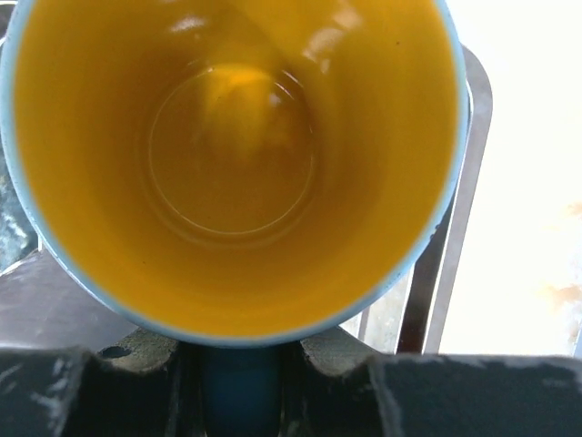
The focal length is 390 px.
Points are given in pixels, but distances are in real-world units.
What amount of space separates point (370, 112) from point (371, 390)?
85 millimetres

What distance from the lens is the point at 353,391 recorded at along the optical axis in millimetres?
45

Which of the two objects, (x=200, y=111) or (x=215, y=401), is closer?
(x=215, y=401)

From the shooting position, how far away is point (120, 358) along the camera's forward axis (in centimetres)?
6.6

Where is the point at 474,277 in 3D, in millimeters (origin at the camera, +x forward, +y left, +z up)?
(237, -105, -34)

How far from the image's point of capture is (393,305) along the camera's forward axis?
0.755 ft

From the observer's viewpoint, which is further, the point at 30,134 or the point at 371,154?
the point at 371,154

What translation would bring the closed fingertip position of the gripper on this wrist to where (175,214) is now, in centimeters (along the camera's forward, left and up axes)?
(0.0, 2.7, 2.3)

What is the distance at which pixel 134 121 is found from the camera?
0.127 metres

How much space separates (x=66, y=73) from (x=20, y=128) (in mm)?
21

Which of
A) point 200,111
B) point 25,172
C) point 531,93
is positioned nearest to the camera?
point 25,172

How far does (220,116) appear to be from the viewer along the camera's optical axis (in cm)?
14.8

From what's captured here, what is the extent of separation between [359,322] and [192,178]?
0.438 ft

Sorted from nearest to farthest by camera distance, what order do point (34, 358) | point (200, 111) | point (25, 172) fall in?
point (34, 358), point (25, 172), point (200, 111)

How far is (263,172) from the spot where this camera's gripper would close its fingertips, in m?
0.041

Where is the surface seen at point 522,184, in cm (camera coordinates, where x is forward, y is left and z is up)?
(22.9, -12.8, 1.9)

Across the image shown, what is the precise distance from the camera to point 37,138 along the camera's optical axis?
7.5 centimetres

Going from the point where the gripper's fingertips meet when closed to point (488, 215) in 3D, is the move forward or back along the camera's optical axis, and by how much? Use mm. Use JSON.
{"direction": "forward", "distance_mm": 82}

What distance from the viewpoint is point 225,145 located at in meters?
0.151

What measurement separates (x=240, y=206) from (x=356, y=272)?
0.078 m

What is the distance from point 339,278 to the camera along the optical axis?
0.090 metres

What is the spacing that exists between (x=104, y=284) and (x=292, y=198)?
9.5 centimetres

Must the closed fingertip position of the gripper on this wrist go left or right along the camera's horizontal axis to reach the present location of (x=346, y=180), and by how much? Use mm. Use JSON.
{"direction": "right", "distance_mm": 35}

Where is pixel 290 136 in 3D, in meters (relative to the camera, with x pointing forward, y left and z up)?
(0.154, 0.001, 0.032)

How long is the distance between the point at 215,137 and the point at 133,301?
89mm

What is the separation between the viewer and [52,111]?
0.080m

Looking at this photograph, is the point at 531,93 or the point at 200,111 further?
the point at 531,93
